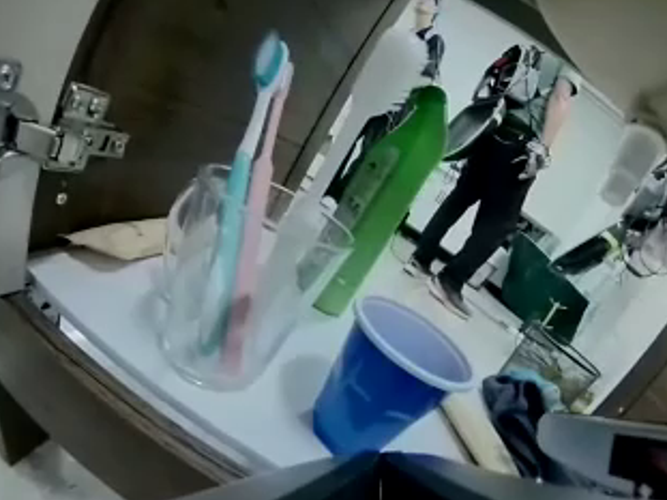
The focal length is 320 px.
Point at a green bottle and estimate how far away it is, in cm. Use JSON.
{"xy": [387, 189], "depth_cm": 26.4}
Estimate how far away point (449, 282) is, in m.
1.633
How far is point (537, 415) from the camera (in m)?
0.303
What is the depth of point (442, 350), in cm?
18.3
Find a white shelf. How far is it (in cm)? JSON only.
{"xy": [119, 316], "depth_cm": 15.5}
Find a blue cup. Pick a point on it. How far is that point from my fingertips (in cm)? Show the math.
Where the fingertips would meet: pixel (396, 448), depth: about 11.0 cm
Blue cup: pixel (387, 376), depth: about 13.7 cm
Ahead = object depth - fingertip depth = 13.7 - 11.0 = 2.7 cm
Right of the fingertips: about -0.2 cm
Down from the fingertips: about -2.0 cm
Distance = sqrt(ahead^2 + right^2 + down^2) = sqrt(2.7^2 + (-0.2)^2 + (-2.0)^2) = 3.4 cm
